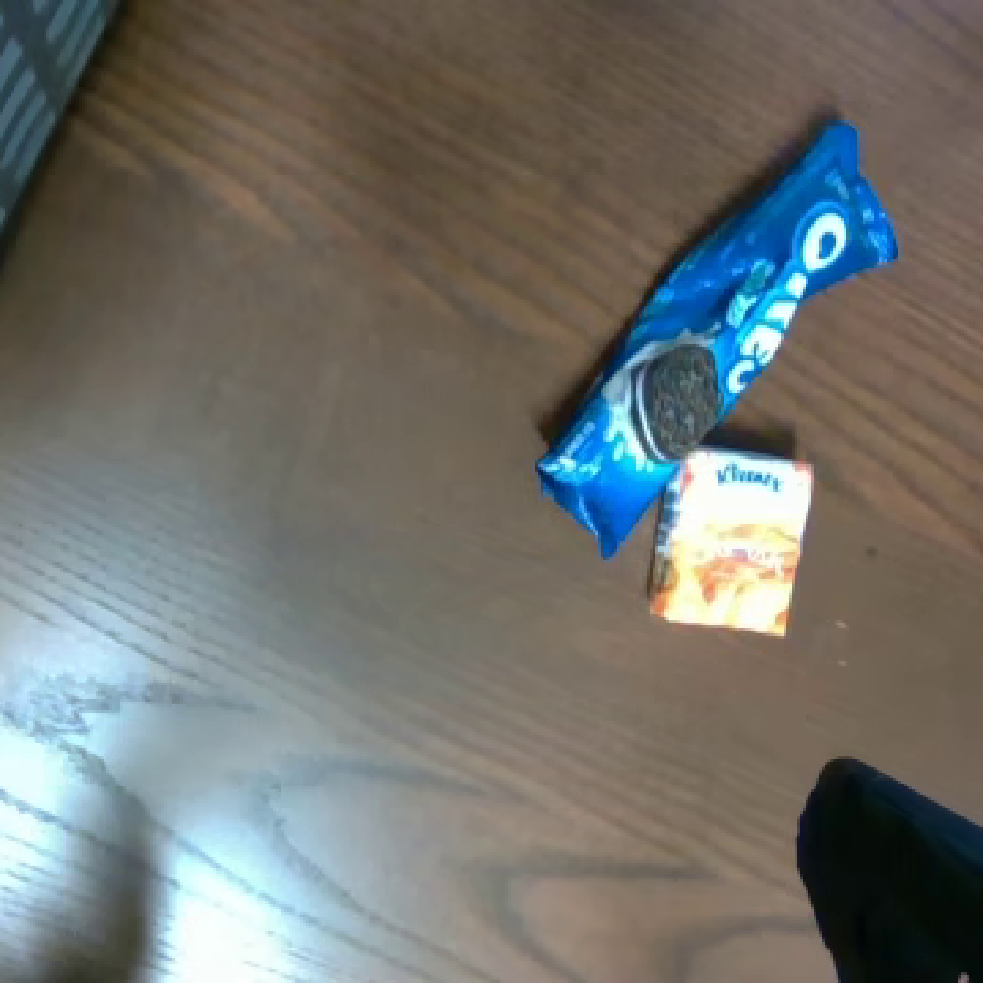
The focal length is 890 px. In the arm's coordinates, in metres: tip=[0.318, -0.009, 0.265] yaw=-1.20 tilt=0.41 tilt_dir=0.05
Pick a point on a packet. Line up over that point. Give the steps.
Packet: at (815, 236)
Going straight down, the gripper lands at: (281, 531)
Gap right in the image ~ 0.201 m
Gap up in the image ~ 0.118 m
Image right, in the arm's axes = (cos(yaw), sin(yaw)) = (cos(-1.20), sin(-1.20)) = (0.362, -0.932)
Image up, in the arm's axes = (-sin(yaw), cos(yaw)) = (0.932, 0.362)
Move = gap right * image right + gap up * image up = 0.201 * (0.362, -0.932) + 0.118 * (0.932, 0.362) = (0.183, -0.145) m
New position = tip + move = (0.318, -0.009) + (0.183, -0.145) = (0.501, -0.154) m
Distance to move = sqrt(0.183**2 + (-0.145)**2) = 0.233 m
Lined up already (within 0.02 m)? 0.233 >= 0.02, so no
